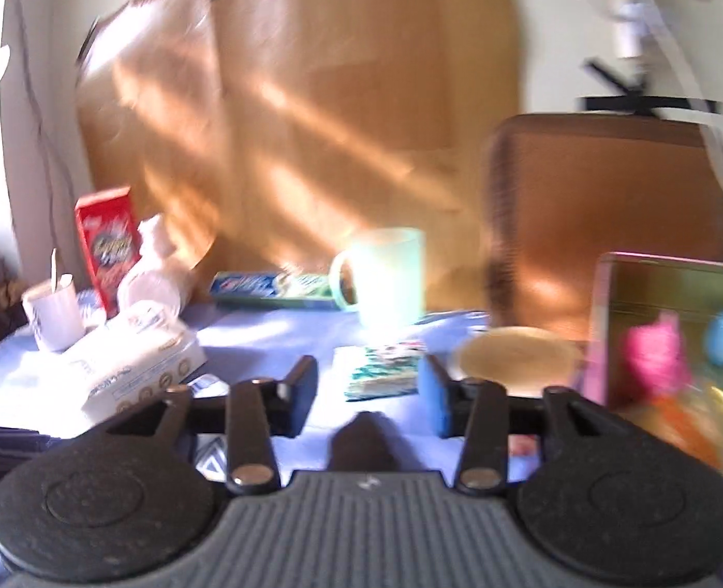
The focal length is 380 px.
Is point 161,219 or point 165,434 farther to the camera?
point 161,219

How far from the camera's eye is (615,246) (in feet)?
1.268

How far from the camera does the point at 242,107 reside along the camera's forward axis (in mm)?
479

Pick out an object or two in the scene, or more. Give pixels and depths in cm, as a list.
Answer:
- tin box [687, 294]: 29.1 cm
- small green-patterned pack [382, 364]: 30.2 cm

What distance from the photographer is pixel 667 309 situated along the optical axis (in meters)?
0.309

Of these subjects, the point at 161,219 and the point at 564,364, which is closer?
the point at 564,364

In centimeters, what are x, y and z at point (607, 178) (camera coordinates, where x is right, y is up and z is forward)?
(28.6, 13.1, 36.7)

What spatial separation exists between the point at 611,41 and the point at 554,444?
0.501 metres

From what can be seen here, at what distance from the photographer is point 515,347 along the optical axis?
0.241 meters

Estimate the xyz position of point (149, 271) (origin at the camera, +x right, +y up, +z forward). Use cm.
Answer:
(-26.7, 2.5, 43.1)

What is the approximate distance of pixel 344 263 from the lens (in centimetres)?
42.6

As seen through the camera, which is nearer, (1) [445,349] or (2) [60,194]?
(1) [445,349]

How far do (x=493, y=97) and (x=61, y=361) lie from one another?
0.521 meters

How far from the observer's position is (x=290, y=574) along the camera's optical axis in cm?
3.9

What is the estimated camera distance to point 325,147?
0.476 m

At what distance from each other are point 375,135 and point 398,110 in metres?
0.045

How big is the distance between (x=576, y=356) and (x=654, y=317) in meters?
0.196

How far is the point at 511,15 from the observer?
34.2cm
